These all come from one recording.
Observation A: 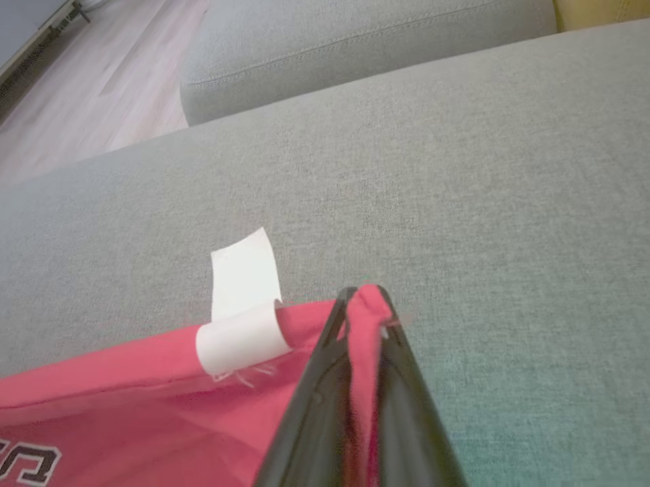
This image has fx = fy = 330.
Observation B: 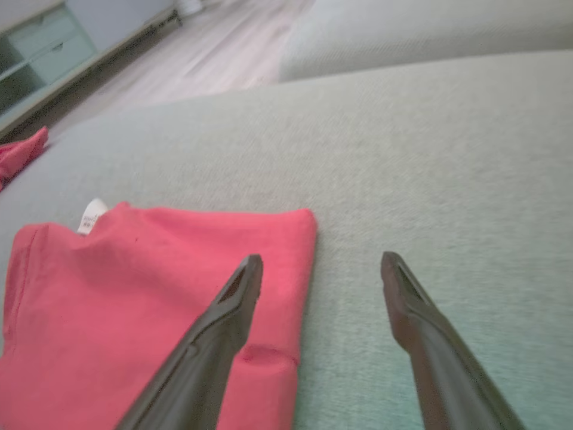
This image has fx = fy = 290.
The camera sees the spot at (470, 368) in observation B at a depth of 6.0 centimeters.
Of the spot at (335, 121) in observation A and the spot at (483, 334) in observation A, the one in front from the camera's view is the spot at (483, 334) in observation A.
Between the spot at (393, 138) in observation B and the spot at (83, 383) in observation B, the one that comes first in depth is the spot at (83, 383) in observation B.
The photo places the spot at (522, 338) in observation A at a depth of 14.1 centimeters.
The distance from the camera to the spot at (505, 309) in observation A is 15.0 centimeters.
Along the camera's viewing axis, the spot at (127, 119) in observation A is 138.5 centimeters out.
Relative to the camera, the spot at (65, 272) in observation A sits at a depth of 28.2 centimeters.
